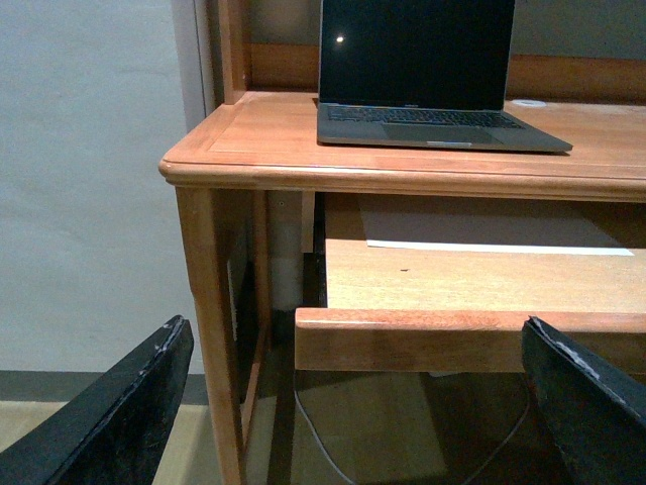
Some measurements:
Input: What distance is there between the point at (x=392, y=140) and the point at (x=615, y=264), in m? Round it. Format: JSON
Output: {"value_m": 0.26}
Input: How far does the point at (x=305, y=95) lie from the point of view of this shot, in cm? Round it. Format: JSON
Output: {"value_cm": 74}
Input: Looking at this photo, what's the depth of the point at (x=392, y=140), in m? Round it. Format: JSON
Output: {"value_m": 0.46}
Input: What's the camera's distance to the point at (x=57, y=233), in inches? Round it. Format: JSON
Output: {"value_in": 29}
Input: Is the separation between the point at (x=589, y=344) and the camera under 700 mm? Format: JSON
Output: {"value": true}
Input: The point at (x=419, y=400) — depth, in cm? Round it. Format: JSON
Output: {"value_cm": 104}
